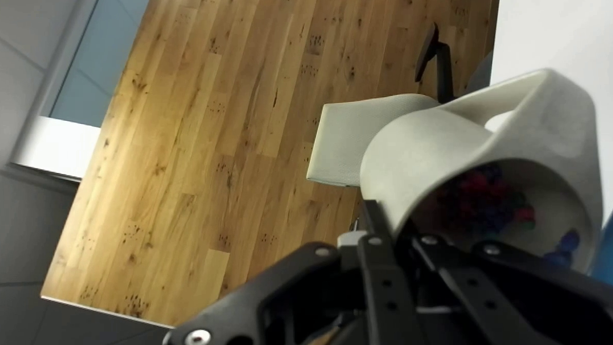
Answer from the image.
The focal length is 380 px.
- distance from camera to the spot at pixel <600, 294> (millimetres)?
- 96 millimetres
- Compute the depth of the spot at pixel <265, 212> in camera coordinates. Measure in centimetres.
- 220.4 centimetres
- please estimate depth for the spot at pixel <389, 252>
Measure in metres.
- 0.119 metres
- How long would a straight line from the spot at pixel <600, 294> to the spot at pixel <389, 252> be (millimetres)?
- 55 millimetres
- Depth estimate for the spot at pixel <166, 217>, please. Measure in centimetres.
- 221.7 centimetres
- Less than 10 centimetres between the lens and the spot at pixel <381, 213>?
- no
